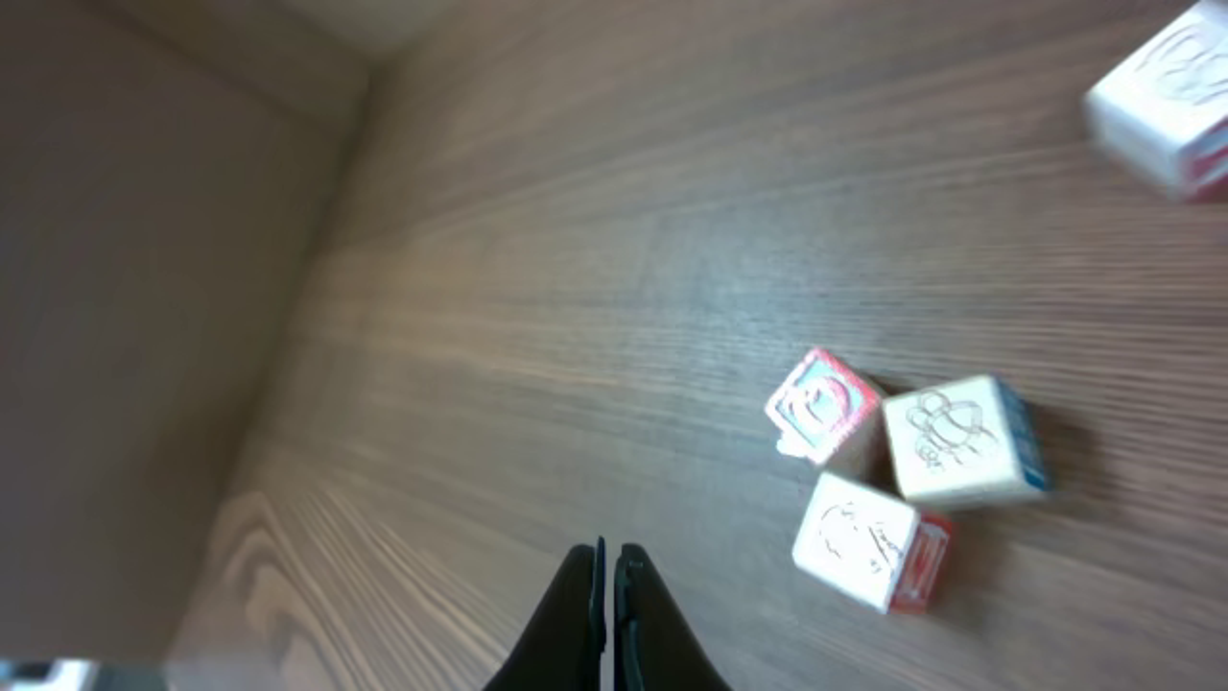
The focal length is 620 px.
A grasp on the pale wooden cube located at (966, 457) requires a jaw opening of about 3.8 cm.
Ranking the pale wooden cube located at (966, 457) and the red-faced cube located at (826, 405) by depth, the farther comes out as the red-faced cube.
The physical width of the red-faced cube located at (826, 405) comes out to 3.7 cm.
